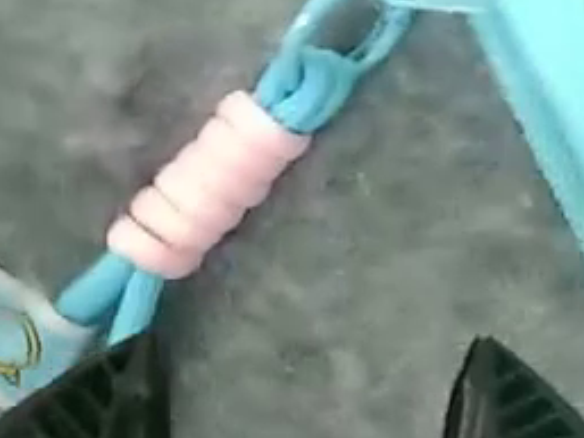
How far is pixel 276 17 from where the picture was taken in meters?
0.166

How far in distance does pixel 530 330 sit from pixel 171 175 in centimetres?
6.4

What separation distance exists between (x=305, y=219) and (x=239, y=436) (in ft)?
0.133

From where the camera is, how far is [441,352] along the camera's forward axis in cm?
17.3

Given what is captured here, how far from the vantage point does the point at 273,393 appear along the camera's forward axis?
177 millimetres

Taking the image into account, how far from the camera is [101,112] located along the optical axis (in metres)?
0.171

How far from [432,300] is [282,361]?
1.09 inches

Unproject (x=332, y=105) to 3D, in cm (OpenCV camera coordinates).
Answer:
(0.6, -1.8, 16.2)

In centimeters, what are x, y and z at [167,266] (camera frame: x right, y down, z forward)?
(-2.0, 0.8, 16.5)

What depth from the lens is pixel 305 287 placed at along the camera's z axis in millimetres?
173

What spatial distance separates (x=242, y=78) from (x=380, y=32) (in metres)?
0.024

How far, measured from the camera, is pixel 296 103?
159 millimetres

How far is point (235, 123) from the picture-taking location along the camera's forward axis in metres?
0.160

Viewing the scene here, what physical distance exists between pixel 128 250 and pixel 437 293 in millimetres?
51

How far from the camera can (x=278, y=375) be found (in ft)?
0.578

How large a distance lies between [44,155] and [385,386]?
7.0 cm

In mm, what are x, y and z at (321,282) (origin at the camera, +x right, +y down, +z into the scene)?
(5, 11, 173)

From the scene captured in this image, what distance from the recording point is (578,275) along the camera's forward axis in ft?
0.551
